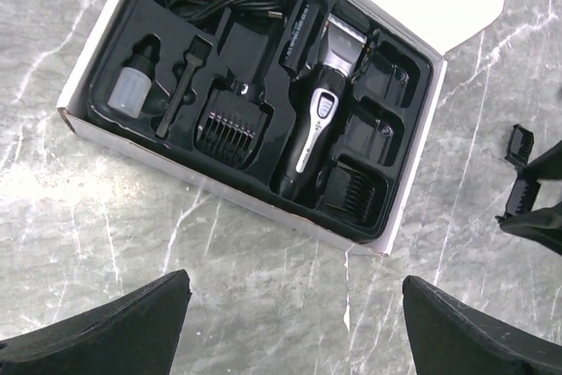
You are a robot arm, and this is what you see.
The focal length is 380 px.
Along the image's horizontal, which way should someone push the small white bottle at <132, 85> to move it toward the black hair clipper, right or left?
right
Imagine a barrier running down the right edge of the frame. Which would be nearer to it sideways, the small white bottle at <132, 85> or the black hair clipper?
the black hair clipper
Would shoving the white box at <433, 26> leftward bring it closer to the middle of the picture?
yes
